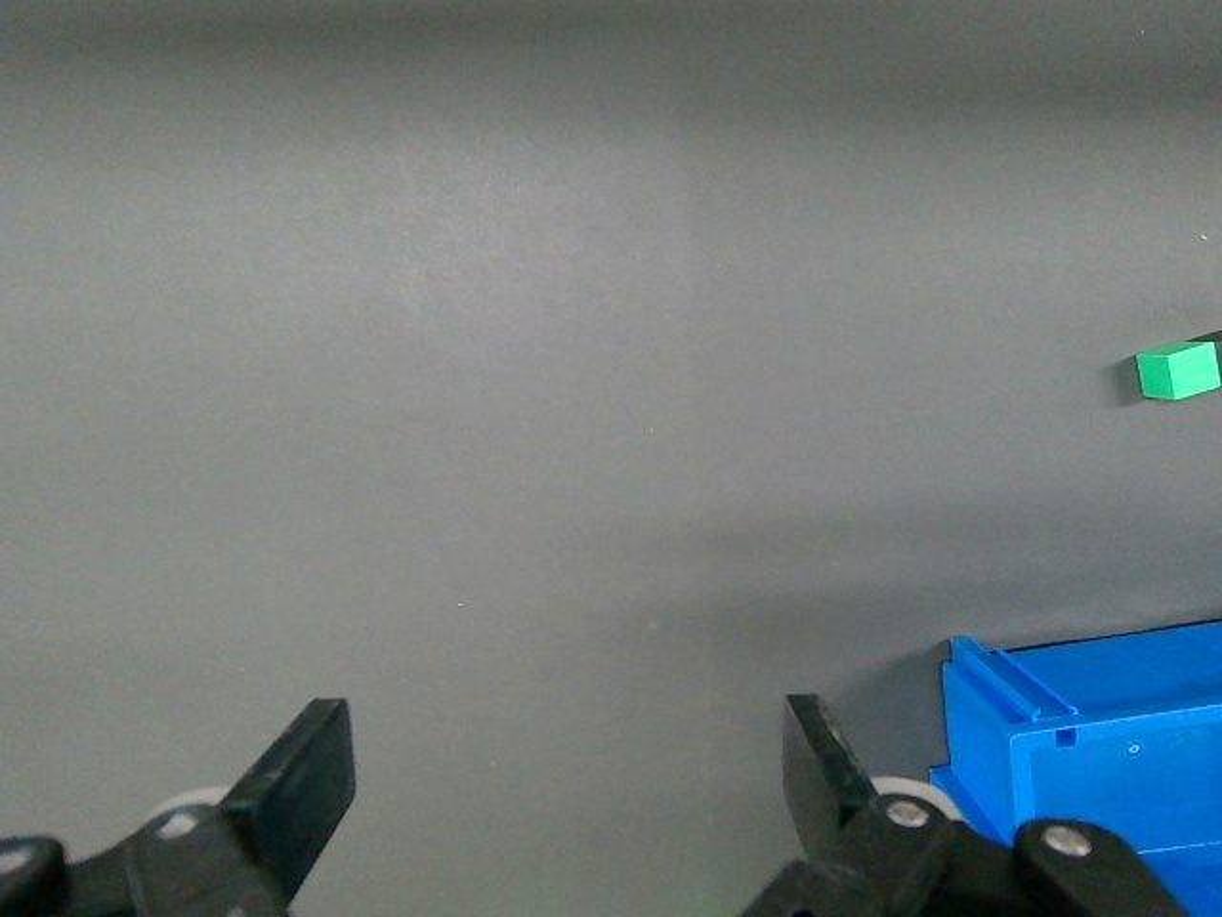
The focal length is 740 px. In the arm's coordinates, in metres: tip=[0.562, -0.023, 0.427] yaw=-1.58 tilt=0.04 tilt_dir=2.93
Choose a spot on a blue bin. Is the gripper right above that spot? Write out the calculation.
Blue bin: at (1089, 736)
Going straight down, the gripper lands at: (609, 476)
Offset right in the picture ~ 0.305 m
Offset up in the picture ~ -0.150 m
Picture right, in the arm's axes = (cos(yaw), sin(yaw)) = (cos(-1.58), sin(-1.58)) = (-0.009, -1.000)
Picture up, in the arm's axes = (-sin(yaw), cos(yaw)) = (1.000, -0.009)
Move = offset right * picture right + offset up * picture up = 0.305 * (-0.009, -1.000) + (-0.150) * (1.000, -0.009) = (-0.153, -0.304) m
New position = tip + move = (0.562, -0.023) + (-0.153, -0.304) = (0.409, -0.327) m
Length of the move = sqrt((-0.153)**2 + (-0.304)**2) = 0.340 m
Lined up (within 0.02 m)? 0.340 >= 0.02, so no
